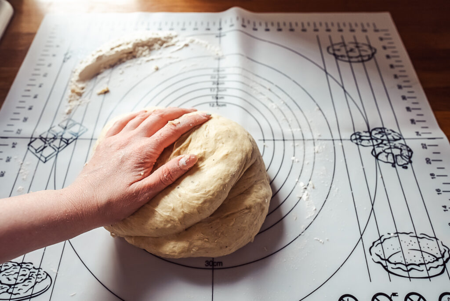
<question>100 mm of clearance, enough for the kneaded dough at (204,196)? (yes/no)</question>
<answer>No.</answer>
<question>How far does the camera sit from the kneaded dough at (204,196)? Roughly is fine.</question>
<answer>45 cm.</answer>
